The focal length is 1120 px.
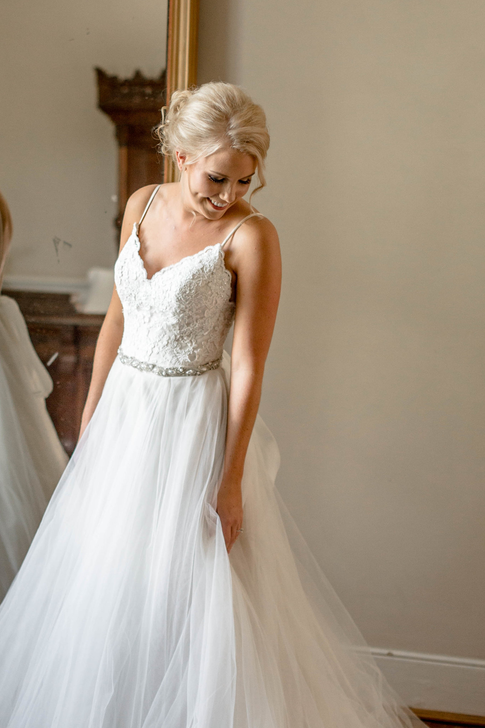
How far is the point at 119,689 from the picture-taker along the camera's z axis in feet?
7.69

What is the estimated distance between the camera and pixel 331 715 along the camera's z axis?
8.02ft

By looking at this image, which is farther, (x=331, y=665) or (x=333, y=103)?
(x=333, y=103)

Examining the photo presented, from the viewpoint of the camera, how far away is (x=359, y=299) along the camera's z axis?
129 inches

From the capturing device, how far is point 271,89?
3.21 meters

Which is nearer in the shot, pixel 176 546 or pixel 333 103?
pixel 176 546

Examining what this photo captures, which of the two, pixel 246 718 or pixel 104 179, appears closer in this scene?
pixel 246 718

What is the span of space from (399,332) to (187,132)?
3.73 ft

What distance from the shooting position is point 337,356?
3.29 metres

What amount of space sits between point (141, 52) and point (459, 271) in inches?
42.9

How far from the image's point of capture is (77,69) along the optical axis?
3.00m

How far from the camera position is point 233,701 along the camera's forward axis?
227 cm

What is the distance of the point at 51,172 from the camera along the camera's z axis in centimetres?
301

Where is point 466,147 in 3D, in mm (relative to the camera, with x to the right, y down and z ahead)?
(634, -613, 3179)

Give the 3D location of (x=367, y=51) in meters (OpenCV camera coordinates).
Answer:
(0.36, -0.89, 3.17)

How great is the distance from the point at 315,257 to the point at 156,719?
1454 mm

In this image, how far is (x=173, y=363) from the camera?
2.49m

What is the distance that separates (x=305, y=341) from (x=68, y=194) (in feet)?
2.67

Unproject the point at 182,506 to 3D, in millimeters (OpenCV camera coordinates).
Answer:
(-128, 303, 2398)

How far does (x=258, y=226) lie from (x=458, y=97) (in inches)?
40.5

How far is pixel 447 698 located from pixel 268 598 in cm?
118
